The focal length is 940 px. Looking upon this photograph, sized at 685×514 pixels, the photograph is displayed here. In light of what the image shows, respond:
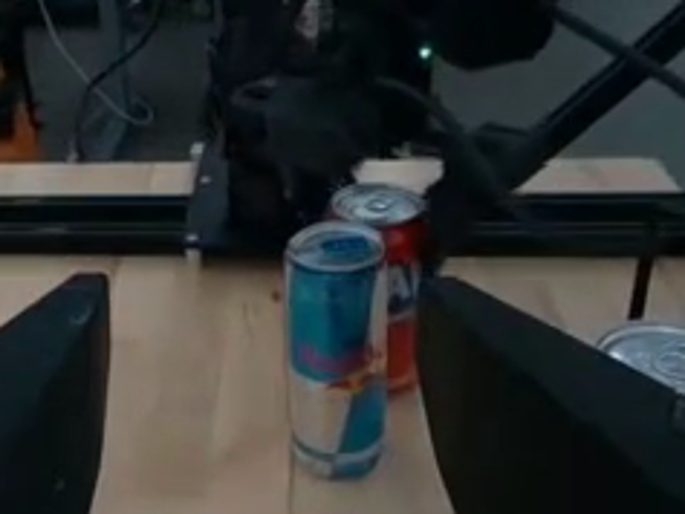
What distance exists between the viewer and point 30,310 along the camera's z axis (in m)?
0.09

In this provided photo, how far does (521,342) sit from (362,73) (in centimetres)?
42.5

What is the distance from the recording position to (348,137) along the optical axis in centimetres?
49.3

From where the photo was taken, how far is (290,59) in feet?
2.17

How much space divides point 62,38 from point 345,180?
308.9 centimetres

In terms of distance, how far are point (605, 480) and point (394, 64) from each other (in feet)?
1.45

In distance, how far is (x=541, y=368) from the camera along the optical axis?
8.6 centimetres

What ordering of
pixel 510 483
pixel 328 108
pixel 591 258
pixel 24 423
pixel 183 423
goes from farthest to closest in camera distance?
pixel 591 258, pixel 183 423, pixel 328 108, pixel 510 483, pixel 24 423

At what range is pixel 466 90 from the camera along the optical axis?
3.27 m

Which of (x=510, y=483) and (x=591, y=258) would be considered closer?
(x=510, y=483)

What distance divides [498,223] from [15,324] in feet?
2.29

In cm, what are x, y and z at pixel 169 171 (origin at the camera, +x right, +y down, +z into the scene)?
(-16.6, -8.1, 87.7)

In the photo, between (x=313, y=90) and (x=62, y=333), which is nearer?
(x=62, y=333)

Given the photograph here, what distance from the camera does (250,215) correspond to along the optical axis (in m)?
0.74

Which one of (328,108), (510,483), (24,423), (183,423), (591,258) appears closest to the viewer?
(24,423)

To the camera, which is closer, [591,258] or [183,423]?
[183,423]

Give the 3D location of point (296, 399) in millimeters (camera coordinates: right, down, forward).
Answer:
(-27, 77, 525)

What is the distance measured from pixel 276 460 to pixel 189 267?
22.8 centimetres

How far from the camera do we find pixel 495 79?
132.51 inches

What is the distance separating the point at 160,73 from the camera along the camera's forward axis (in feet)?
10.93

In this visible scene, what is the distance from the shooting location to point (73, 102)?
305.1cm

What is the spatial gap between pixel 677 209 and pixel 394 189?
29.9cm

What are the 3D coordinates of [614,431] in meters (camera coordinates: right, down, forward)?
(0.020, 0.013, 0.075)
